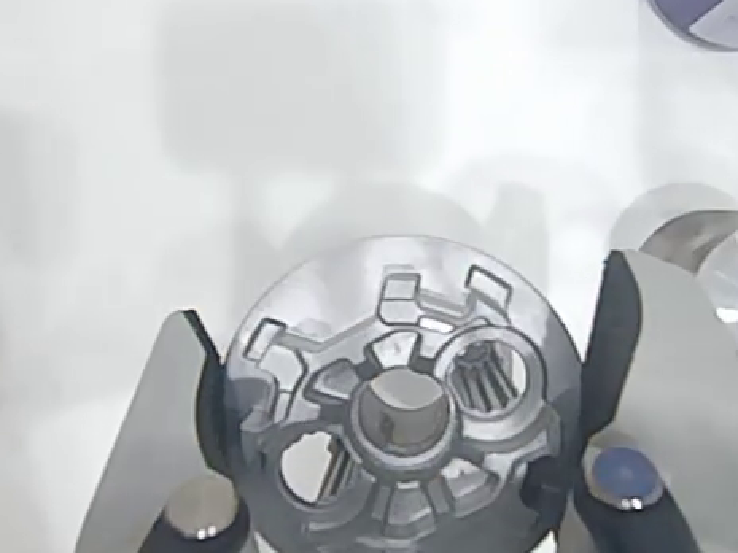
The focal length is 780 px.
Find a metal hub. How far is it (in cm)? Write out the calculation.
Location: (398, 382)
Edges: (229, 417), (576, 417)
Span in pixels = 576 - 229 = 347 px
Actual span ≈ 4.8 cm
Depth = focal length · actual span / span in pixels = 780 · 4.8 / 347 = 10.8 cm
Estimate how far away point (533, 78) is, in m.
0.184
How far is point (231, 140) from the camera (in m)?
0.190
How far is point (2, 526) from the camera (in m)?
0.212
